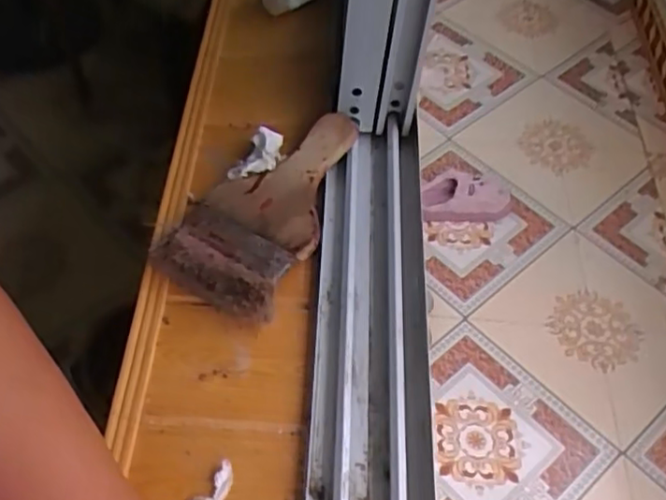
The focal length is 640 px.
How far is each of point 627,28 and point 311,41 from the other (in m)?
1.770

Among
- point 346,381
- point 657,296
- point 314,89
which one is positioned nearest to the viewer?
point 346,381

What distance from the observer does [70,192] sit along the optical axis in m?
1.703

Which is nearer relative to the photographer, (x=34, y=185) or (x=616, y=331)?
(x=616, y=331)

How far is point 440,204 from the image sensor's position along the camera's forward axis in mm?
1650

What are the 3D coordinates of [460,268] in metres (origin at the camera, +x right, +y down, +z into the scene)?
(0.306, 0.048, 1.604)

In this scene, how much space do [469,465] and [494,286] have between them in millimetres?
455

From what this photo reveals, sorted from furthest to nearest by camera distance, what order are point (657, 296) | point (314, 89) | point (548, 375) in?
1. point (657, 296)
2. point (548, 375)
3. point (314, 89)

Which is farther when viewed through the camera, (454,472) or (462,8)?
(462,8)

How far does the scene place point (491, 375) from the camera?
1.423m

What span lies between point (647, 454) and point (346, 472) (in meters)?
1.173

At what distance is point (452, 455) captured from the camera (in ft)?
4.270

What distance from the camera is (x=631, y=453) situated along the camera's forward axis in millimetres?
1324

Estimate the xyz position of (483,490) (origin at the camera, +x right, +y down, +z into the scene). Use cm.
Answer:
(29.3, 47.5, 126.7)

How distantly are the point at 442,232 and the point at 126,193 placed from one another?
843mm

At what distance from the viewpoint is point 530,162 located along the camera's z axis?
6.023 ft

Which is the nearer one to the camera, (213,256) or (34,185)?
(213,256)

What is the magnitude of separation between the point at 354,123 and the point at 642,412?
1130 millimetres

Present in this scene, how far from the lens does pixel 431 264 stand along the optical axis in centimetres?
158.4

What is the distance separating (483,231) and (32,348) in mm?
1425

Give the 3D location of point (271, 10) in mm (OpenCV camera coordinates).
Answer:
(-64, -239, 664)

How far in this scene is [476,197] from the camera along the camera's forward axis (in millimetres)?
1660

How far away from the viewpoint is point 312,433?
389 millimetres
